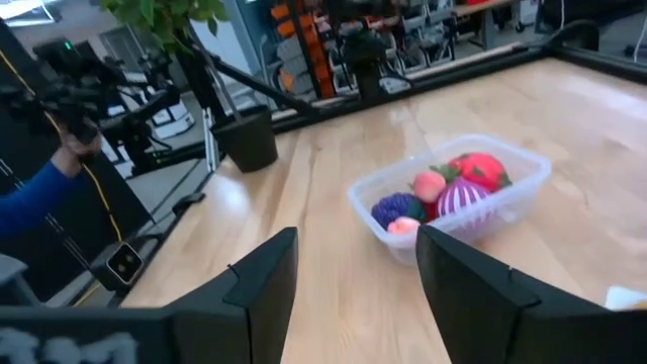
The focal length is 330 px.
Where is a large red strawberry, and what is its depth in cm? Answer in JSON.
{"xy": [477, 167], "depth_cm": 32.5}
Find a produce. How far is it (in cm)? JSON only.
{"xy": [430, 183], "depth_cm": 31.1}
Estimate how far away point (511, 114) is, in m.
0.492
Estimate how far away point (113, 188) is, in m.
2.379
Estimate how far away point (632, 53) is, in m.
2.346
